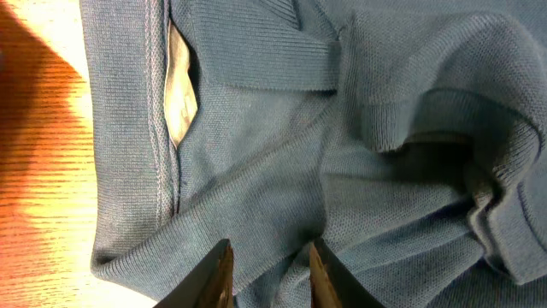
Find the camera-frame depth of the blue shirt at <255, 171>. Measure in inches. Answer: ~5.0 inches
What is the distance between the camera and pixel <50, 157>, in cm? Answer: ~12.8 centimetres
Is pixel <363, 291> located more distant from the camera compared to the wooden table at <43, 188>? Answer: No
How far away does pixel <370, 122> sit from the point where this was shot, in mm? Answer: ~114 millimetres
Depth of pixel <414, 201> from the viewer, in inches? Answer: ~4.8 inches
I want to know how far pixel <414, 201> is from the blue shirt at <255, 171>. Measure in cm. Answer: ~7.2 centimetres
